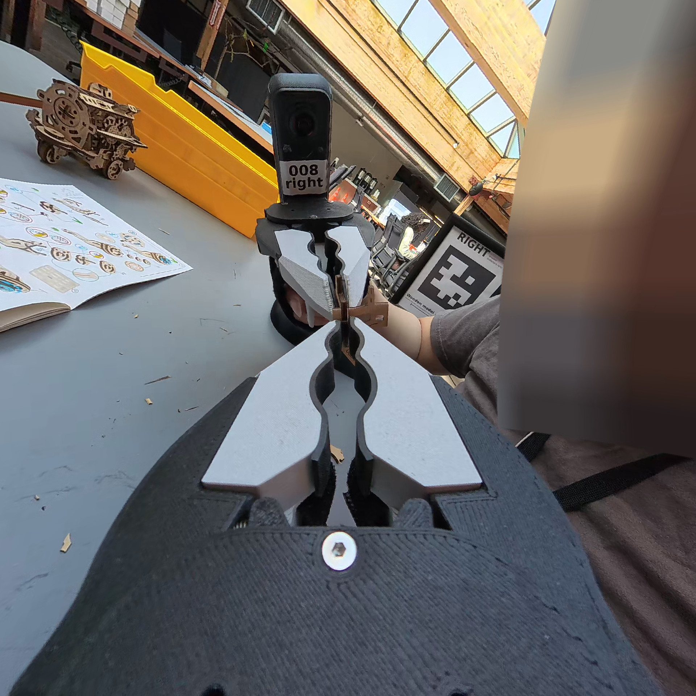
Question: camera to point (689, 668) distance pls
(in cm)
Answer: It's roughly 17.1 centimeters from the lens.

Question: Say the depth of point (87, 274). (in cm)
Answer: Maybe 22.5 centimeters.

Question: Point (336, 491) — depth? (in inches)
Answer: Point (336, 491) sits about 9.1 inches away.

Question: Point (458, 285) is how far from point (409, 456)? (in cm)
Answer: Somewhere around 84.2 centimeters.

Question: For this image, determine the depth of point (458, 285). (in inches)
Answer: That's 32.7 inches.

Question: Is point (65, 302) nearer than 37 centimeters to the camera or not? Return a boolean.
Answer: True

